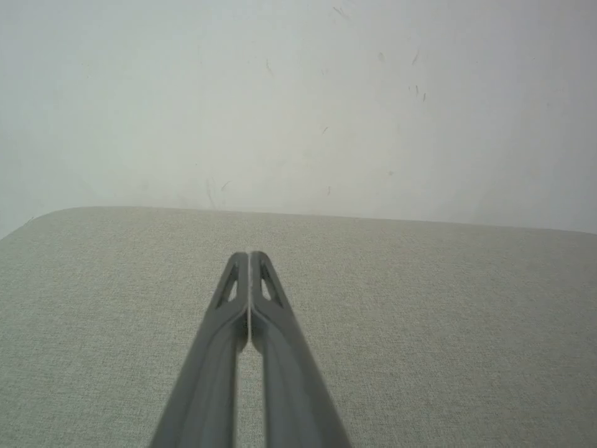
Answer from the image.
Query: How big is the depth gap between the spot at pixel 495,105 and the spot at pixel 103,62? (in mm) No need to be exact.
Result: Approximately 120 mm.
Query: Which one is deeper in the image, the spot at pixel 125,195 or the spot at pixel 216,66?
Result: That would be the spot at pixel 125,195.
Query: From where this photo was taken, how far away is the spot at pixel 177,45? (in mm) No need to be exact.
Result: I'd estimate 495 mm.
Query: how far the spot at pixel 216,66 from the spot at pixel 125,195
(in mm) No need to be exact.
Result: roughly 339 mm
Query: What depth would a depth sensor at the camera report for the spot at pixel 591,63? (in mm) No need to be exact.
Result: That's 590 mm.
